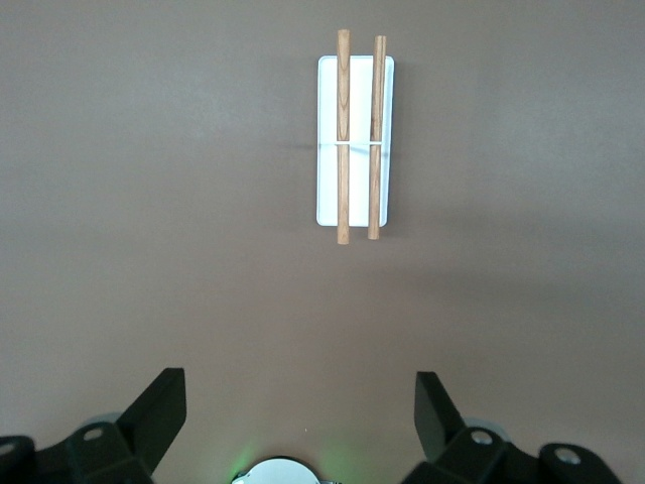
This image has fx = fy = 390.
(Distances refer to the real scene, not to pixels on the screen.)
The point at [181, 176] and the point at [144, 276] sit about eighteen centimetres from each other.
Weighing the point at [80, 317] against the point at [373, 192] for camera distance, the nearer is the point at [373, 192].
The distance separating the point at [291, 129] and the point at [290, 435] is roughly fifty-two centimetres.
The point at [80, 317] and the point at [373, 192] sit about fifty-four centimetres from each other.
Seen from the camera, the point at [181, 176] lies at a depth of fifty-nine centimetres.
The distance from the camera to the point at [472, 22] is fifty-three centimetres.
Between the point at [291, 129] and the point at [290, 435], the one that comes first in depth is the point at [291, 129].
Relative to the camera, the point at [144, 276] sits at a depth of sixty-three centimetres.
